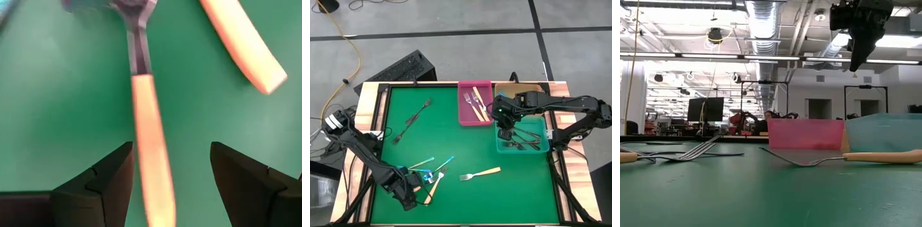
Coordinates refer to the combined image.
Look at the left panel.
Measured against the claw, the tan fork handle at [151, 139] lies left.
